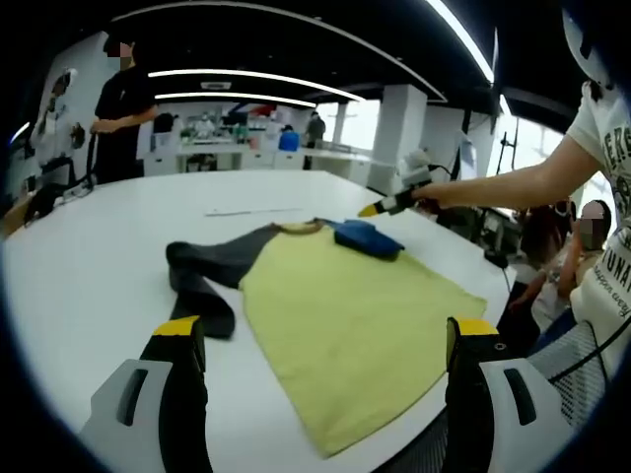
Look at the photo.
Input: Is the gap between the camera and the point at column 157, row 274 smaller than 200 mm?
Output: no
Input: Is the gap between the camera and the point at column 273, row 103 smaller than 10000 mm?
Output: yes
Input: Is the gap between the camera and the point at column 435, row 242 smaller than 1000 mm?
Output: yes
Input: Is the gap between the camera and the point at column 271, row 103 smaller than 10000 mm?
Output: yes
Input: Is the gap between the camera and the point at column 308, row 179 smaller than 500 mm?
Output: no
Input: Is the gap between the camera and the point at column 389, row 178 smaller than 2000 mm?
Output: no
